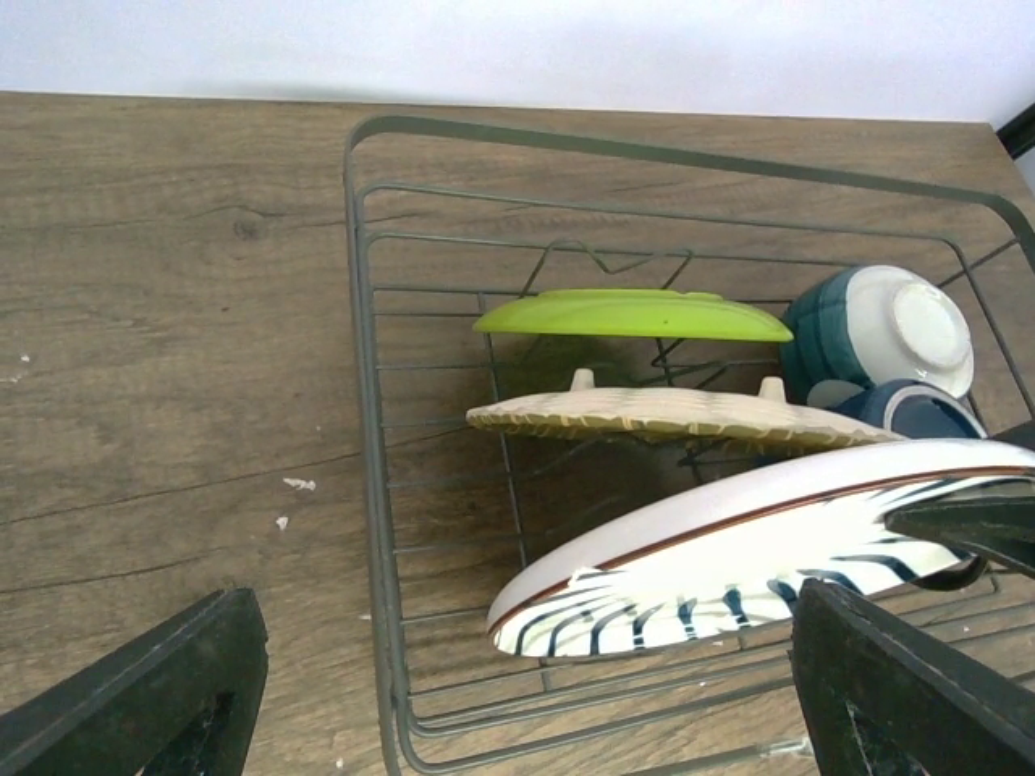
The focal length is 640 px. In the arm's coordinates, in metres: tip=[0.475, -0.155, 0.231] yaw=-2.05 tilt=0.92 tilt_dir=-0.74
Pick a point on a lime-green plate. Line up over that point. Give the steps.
Lime-green plate: pixel (573, 311)
Spot straight below the gripper: (372, 670)
Gap right in the image ≈ 0.055 m
Gap up in the image ≈ 0.129 m
Image right, in the arm's axes = (cos(yaw), sin(yaw)) = (cos(-2.05), sin(-2.05)) = (-0.461, -0.887)
Image up, in the arm's axes = (-sin(yaw), cos(yaw)) = (0.887, -0.461)
Move = gap right × image right + gap up × image up = 0.055 × (-0.461, -0.887) + 0.129 × (0.887, -0.461) = (0.089, -0.108) m
New position = tip + move = (0.475, -0.155) + (0.089, -0.108) = (0.564, -0.263) m
Length of the move = √(0.089² + (-0.108)²) = 0.140 m
Already lined up (within 0.02 m)? 0.140 ≥ 0.02, so no
